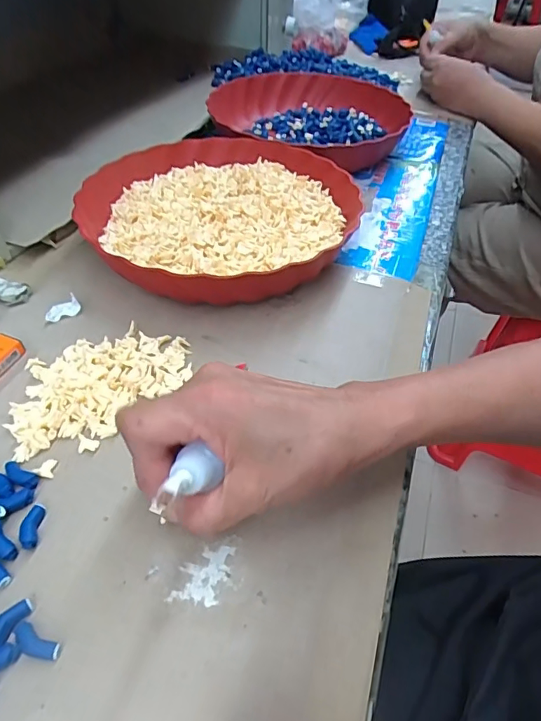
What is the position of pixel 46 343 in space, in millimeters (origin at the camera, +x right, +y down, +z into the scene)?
(-163, -13, 360)

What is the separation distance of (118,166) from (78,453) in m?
0.305

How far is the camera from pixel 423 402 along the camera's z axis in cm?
26.4

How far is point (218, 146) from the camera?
51.7 centimetres

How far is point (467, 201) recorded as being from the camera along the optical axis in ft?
2.740

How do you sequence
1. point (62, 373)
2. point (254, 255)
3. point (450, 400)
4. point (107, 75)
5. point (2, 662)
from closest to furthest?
1. point (2, 662)
2. point (450, 400)
3. point (62, 373)
4. point (254, 255)
5. point (107, 75)

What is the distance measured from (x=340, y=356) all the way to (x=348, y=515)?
122 millimetres

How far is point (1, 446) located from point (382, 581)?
236mm

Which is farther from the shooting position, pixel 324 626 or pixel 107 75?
pixel 107 75

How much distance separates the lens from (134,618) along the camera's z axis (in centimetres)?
23.7

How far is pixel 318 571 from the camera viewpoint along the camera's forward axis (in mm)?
259

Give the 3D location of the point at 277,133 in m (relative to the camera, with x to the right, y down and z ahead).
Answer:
(0.009, -0.290, 0.629)

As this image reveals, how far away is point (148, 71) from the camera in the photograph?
0.754 metres

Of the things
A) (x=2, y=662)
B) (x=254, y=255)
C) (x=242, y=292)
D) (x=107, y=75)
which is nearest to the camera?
(x=2, y=662)

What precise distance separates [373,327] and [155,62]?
2.020ft

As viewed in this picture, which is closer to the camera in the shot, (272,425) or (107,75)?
(272,425)

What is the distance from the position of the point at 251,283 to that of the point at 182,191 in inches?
7.17

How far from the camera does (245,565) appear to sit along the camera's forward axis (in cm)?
25.5

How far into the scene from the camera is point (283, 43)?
0.779m

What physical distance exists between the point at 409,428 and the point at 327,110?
0.542m

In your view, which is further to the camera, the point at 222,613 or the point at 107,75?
the point at 107,75

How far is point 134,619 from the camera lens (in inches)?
9.30

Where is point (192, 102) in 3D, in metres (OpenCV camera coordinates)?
(-0.116, -0.383, 0.731)
